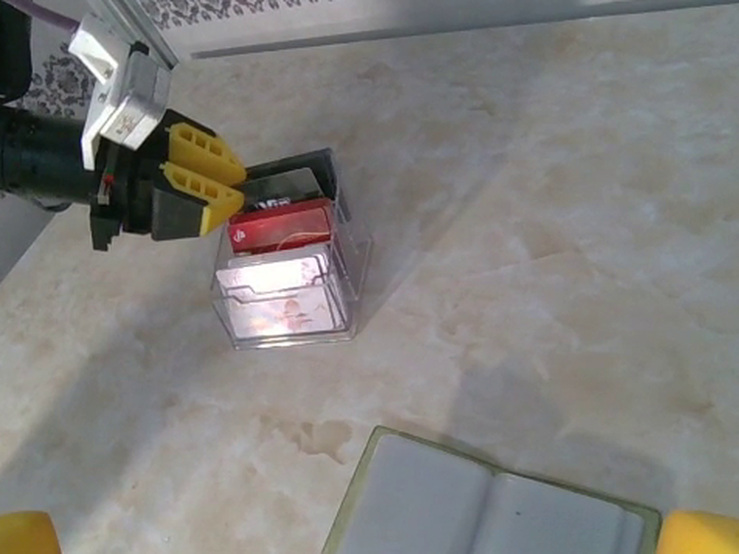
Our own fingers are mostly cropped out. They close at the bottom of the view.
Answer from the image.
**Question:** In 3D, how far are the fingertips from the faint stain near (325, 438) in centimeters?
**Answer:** approx 31 cm

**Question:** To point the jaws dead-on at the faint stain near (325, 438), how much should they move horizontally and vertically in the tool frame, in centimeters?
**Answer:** left: 2 cm / down: 18 cm

